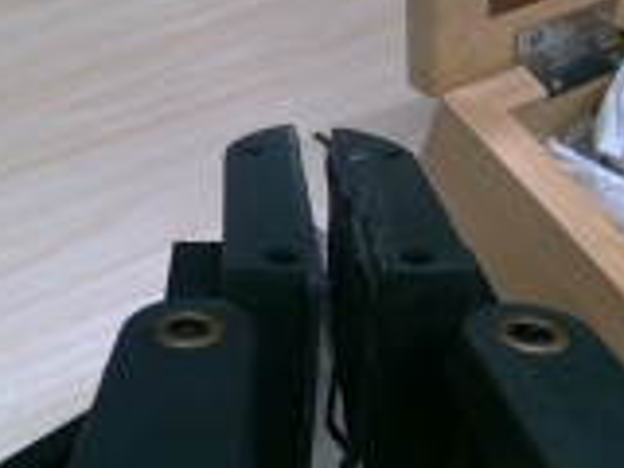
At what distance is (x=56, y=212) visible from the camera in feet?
0.91

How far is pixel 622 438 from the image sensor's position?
0.209 ft

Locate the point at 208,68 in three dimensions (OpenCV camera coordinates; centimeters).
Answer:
(-4.1, -6.5, 32.6)

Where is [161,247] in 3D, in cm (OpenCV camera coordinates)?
(-4.9, 0.4, 27.4)

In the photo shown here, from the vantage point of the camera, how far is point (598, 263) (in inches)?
7.80

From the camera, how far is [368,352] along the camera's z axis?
0.08 metres

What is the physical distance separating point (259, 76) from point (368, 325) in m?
0.25

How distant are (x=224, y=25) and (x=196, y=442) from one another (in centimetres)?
29.9

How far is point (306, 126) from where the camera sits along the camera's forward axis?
313 mm

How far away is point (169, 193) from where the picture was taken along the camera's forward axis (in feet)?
0.94

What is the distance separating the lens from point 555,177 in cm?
21.1

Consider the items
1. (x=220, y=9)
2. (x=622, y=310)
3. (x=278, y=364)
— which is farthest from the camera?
(x=220, y=9)

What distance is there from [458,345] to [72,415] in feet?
0.60

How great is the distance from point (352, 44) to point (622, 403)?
0.29m

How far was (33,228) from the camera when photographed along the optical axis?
0.27 meters

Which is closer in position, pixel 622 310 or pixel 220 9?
pixel 622 310

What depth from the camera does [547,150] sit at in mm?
223

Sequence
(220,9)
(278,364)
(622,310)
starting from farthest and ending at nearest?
(220,9) > (622,310) > (278,364)

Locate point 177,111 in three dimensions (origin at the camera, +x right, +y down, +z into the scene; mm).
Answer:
(-50, -46, 310)

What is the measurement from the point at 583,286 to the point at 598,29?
3.34 inches

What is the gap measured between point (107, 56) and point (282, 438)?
26.7 centimetres

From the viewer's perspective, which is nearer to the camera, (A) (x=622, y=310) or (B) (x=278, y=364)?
(B) (x=278, y=364)
